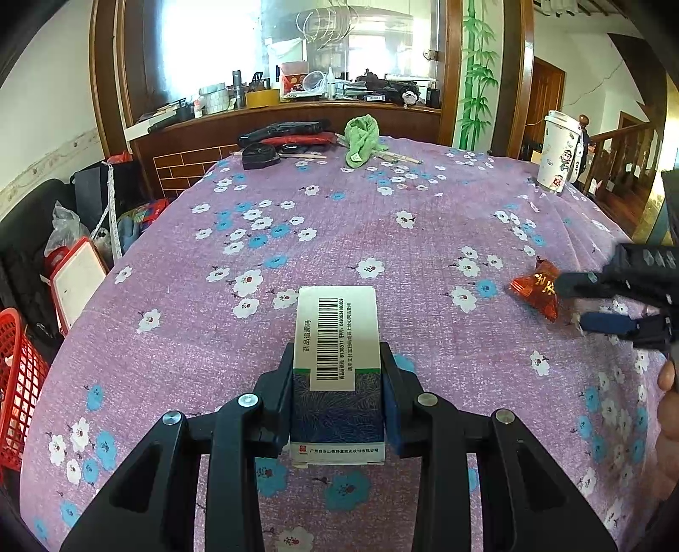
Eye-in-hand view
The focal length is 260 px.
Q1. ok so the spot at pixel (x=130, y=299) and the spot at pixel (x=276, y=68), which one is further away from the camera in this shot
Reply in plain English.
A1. From the camera's viewpoint, the farther of the spot at pixel (x=130, y=299) and the spot at pixel (x=276, y=68) is the spot at pixel (x=276, y=68).

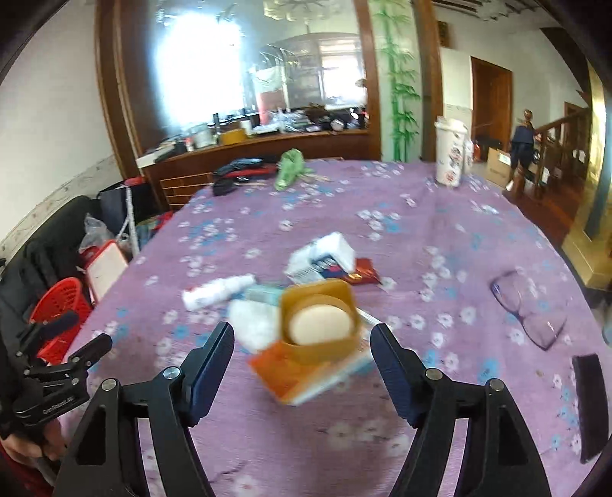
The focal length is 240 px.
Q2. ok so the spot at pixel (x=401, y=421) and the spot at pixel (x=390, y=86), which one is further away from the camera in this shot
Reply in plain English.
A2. From the camera's viewpoint, the farther of the spot at pixel (x=401, y=421) and the spot at pixel (x=390, y=86) is the spot at pixel (x=390, y=86).

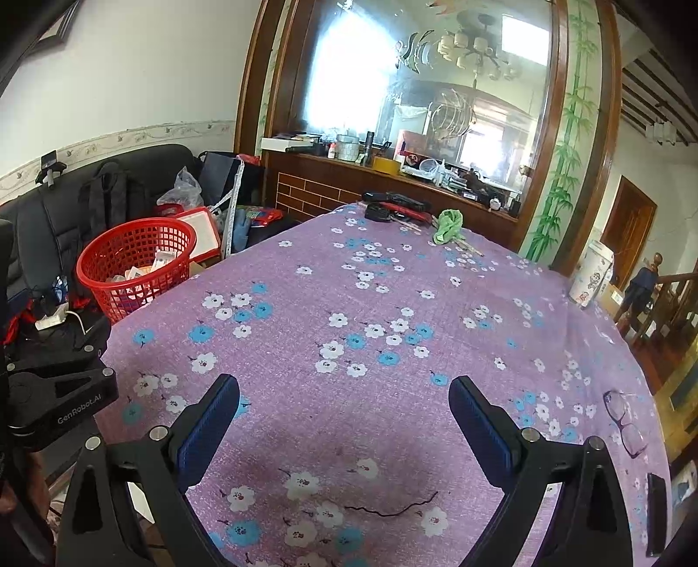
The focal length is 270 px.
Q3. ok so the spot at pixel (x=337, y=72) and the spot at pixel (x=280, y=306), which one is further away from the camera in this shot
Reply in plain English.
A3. From the camera's viewpoint, the farther of the spot at pixel (x=337, y=72) and the spot at pixel (x=280, y=306) is the spot at pixel (x=337, y=72).

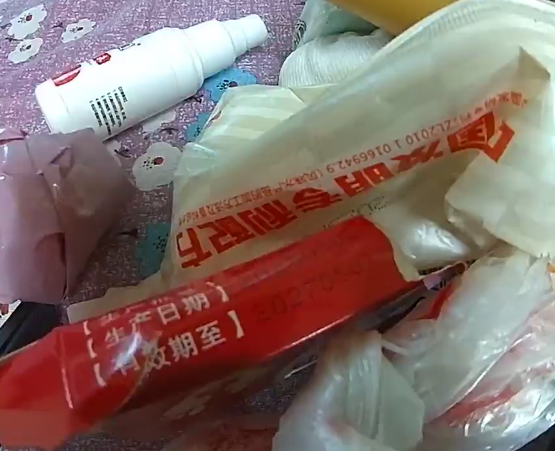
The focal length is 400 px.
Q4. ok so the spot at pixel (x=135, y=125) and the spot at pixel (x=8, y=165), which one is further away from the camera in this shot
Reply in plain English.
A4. From the camera's viewpoint, the farther of the spot at pixel (x=135, y=125) and the spot at pixel (x=8, y=165) is the spot at pixel (x=135, y=125).

